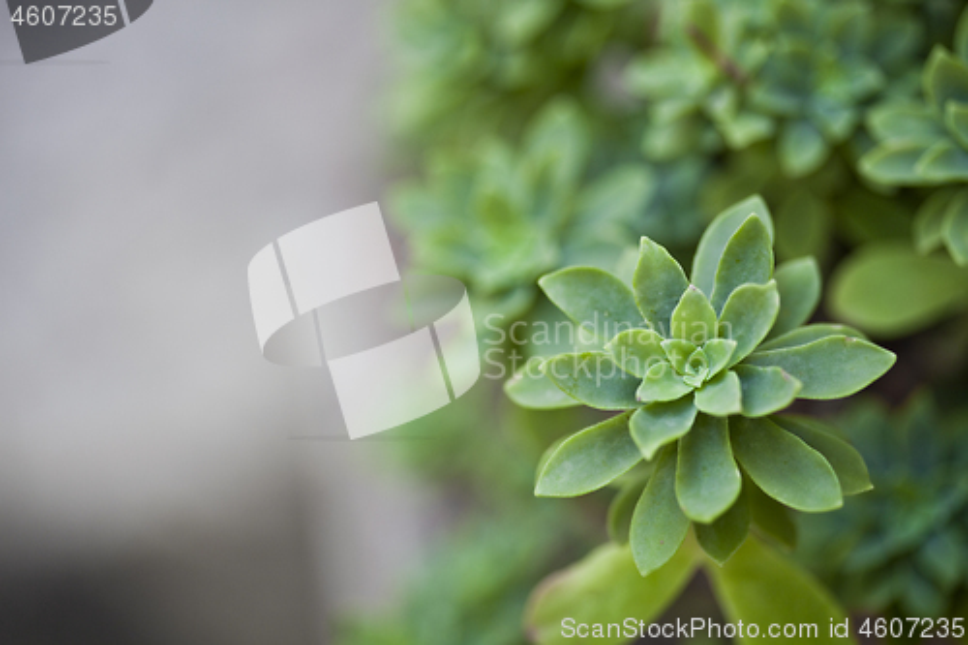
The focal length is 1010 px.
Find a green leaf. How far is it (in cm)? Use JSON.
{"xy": [829, 365], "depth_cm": 18.5}
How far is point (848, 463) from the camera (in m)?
0.196
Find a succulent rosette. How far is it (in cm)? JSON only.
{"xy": [703, 392], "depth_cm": 18.6}
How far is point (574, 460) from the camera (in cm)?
18.9
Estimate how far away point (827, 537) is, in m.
0.271
